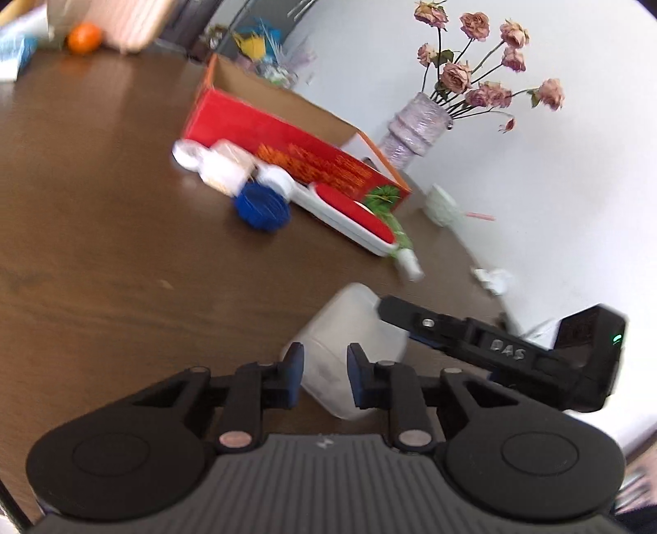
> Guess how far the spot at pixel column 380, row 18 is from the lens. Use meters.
1.321 m.
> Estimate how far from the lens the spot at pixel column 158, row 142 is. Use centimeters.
26.2 cm.
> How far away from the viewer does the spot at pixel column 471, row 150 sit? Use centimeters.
83.2 cm.
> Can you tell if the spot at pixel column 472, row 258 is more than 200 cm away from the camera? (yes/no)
No.
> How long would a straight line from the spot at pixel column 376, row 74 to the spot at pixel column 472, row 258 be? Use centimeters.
108.1 cm.
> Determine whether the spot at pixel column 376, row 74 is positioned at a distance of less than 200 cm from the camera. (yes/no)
Yes.
